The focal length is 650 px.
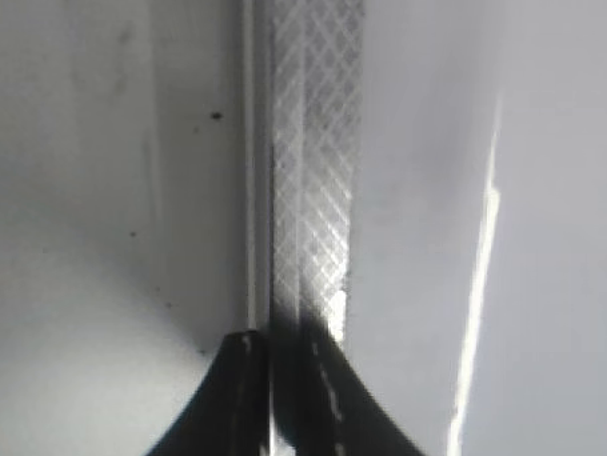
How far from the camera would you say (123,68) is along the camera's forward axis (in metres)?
0.11

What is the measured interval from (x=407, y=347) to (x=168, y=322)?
5.3 centimetres

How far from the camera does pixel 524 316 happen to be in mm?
153

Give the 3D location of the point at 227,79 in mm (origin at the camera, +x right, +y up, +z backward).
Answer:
(-13, 26, -114)

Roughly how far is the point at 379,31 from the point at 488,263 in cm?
5.7

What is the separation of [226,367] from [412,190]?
0.05 m

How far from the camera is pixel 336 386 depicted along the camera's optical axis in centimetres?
9.7

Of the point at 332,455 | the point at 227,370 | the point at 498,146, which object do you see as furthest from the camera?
the point at 498,146

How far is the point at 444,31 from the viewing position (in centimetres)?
12.0

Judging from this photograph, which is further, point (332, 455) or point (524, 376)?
point (524, 376)

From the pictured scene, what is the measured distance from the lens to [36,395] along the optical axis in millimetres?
125

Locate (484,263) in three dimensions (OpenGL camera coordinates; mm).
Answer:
(38, -7, -144)

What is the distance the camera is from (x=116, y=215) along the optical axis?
0.12 metres

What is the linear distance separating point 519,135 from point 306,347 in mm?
62

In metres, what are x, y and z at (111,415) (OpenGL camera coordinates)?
(-0.039, -0.038, -0.132)

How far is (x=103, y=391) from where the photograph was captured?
129 millimetres

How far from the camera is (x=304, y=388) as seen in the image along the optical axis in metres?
0.10

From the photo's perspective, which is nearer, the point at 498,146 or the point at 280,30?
the point at 280,30

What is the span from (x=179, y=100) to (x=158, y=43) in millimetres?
10

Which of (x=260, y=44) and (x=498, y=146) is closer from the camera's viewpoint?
(x=260, y=44)

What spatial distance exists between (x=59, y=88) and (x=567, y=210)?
0.347ft

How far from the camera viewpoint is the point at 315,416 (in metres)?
0.09

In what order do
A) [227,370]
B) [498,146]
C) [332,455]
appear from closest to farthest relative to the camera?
[332,455] < [227,370] < [498,146]
